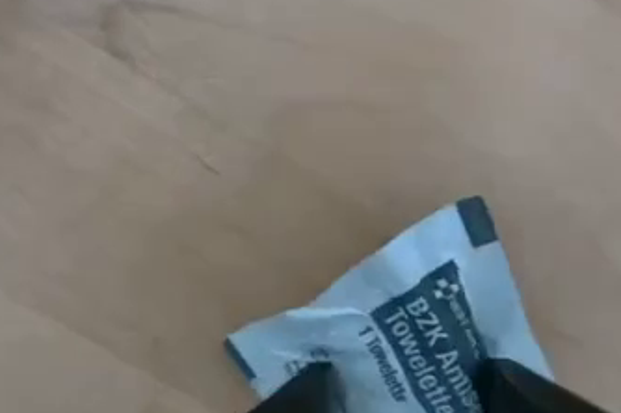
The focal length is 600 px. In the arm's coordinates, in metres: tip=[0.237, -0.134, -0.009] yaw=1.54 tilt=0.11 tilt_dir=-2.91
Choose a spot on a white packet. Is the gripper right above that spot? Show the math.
White packet: at (417, 313)
Where the gripper would land: (408, 382)
Gap right in the picture ~ 0.001 m
Gap up in the picture ~ 0.016 m
Picture right, in the arm's axes = (cos(yaw), sin(yaw)) = (cos(1.54), sin(1.54)) = (0.031, 1.000)
Picture up, in the arm's axes = (-sin(yaw), cos(yaw)) = (-1.000, 0.031)
Move = gap right * picture right + gap up * picture up = 0.001 * (0.031, 1.000) + 0.016 * (-1.000, 0.031) = (-0.016, 0.001) m
Target = tip + move = (0.237, -0.134) + (-0.016, 0.001) = (0.221, -0.133) m
Distance to move = sqrt((-0.016)**2 + 0.001**2) = 0.016 m
Lined up (within 0.02 m)? 0.016 < 0.02, so yes
